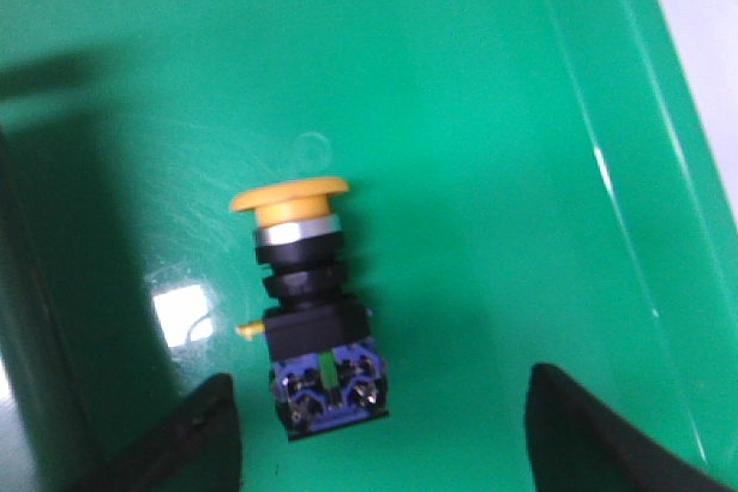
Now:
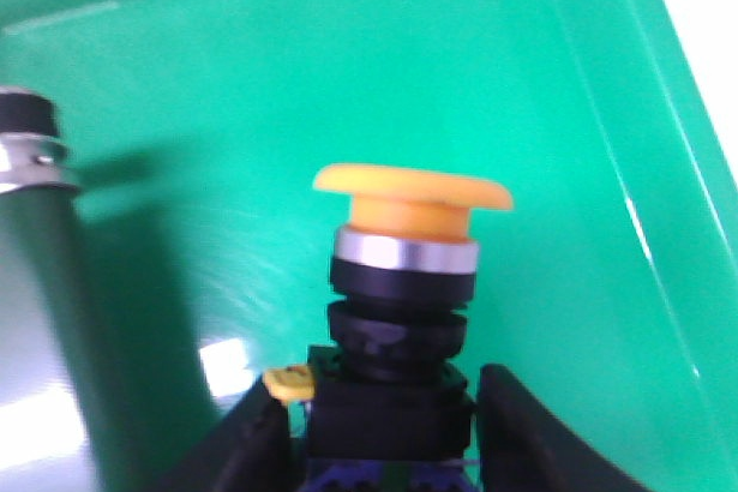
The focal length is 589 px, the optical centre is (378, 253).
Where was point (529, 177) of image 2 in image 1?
[489, 94]
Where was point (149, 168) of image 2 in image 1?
[80, 71]
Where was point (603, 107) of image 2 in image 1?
[566, 23]
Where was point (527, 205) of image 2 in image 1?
[485, 124]
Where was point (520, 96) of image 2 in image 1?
[481, 8]
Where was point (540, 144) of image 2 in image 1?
[501, 60]
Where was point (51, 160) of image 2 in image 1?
out of view
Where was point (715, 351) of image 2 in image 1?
[667, 272]
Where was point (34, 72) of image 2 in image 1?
out of view
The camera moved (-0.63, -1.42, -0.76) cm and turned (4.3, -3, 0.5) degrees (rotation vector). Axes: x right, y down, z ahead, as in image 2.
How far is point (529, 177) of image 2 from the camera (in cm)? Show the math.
In image 1: (489, 94)
Lens distortion: small
Without the rotation = (489, 94) rotated by (-4.3, 3, -0.5) degrees = (518, 138)
Shift in y = 138 − 177 = -39 px
Pixels from centre = 138 − 253 = -115 px
Depth = (focal length × move down − pixels from centre × move ahead) ÷ shift = (589 × (-1.42) − (-115) × (-0.76)) ÷ (-39) = (-836.38 − 87.4) ÷ (-39) = -923.78 ÷ (-39) = 23.7 cm
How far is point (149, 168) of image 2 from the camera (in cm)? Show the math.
In image 1: (80, 71)
Lens distortion: small
Without the rotation = (80, 71) rotated by (-4.3, 3, -0.5) degrees = (122, 125)
Shift in y = 125 − 168 = -43 px
Pixels from centre = 125 − 253 = -128 px
Depth = (focal length × move down − pixels from centre × move ahead) ÷ shift = (589 × (-1.42) − (-128) × (-0.76)) ÷ (-43) = (-836.38 − 97.28) ÷ (-43) = -933.66 ÷ (-43) = 21.7 cm
